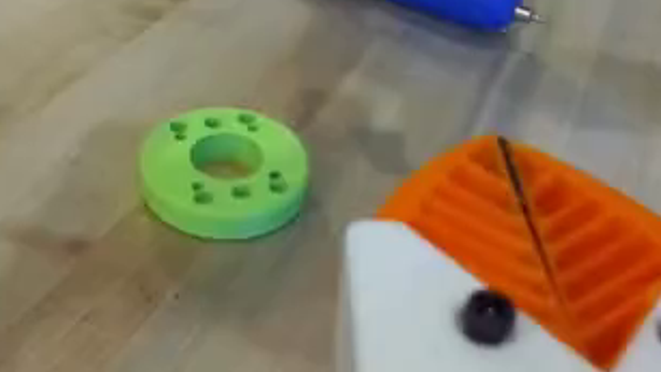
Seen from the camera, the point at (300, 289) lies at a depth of 14.7 inches.
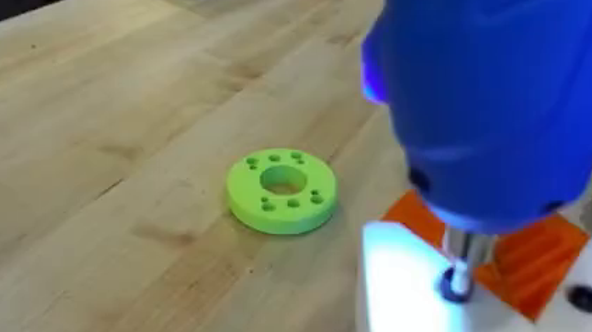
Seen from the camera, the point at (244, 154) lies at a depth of 18.4 inches.
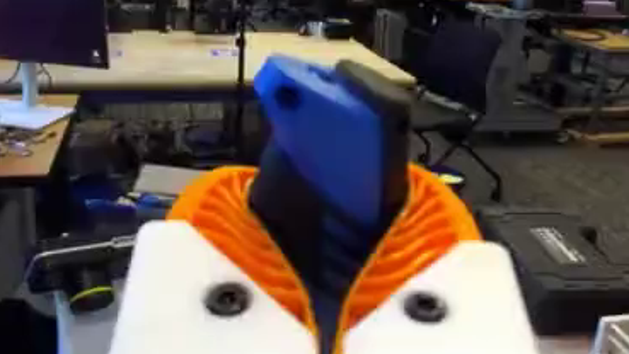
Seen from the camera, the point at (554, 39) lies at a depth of 172.8 inches.
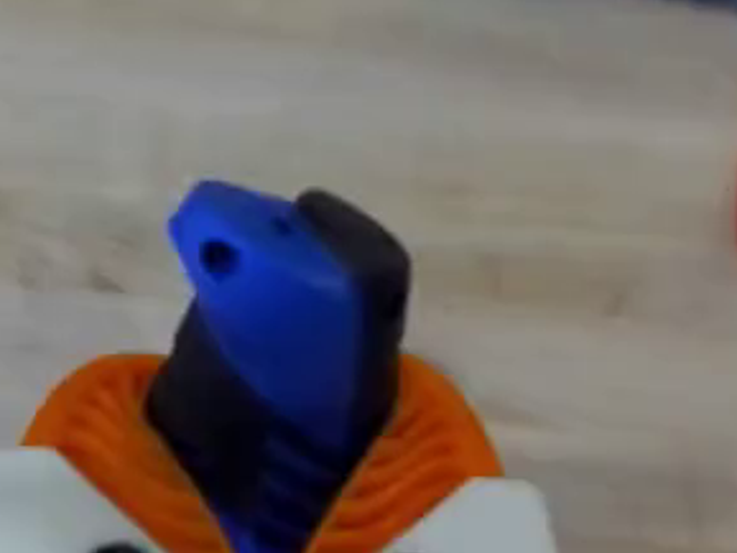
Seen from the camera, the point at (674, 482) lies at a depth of 17.2 inches.
